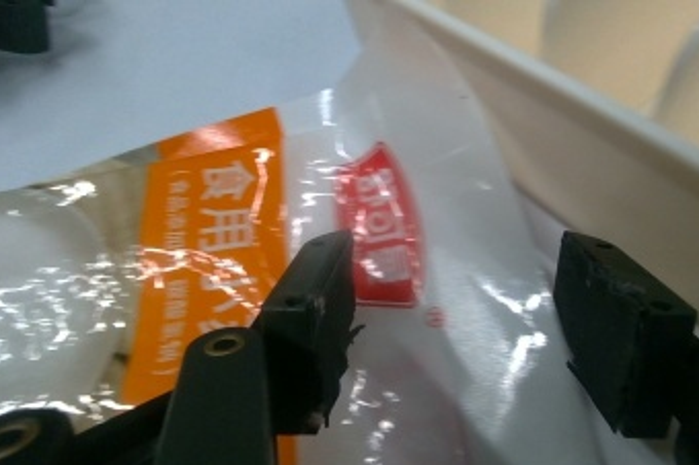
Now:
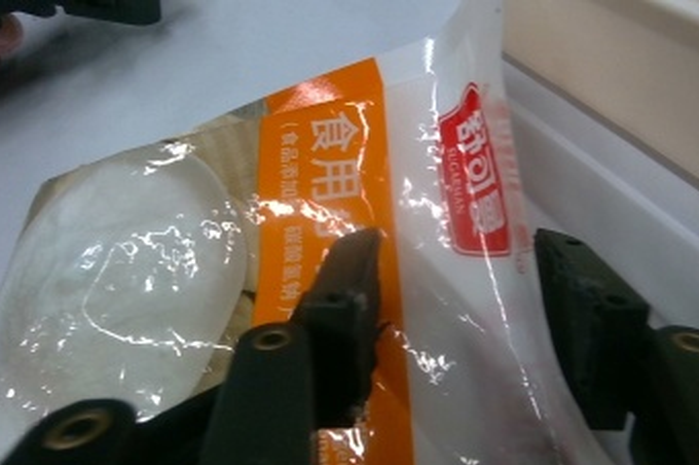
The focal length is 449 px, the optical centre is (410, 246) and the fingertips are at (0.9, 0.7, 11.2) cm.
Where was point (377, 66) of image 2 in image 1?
[277, 116]
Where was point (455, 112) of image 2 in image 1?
[356, 165]
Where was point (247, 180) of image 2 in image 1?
[129, 230]
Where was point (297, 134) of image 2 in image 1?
[188, 182]
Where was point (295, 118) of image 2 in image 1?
[187, 165]
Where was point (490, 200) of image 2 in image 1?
[392, 253]
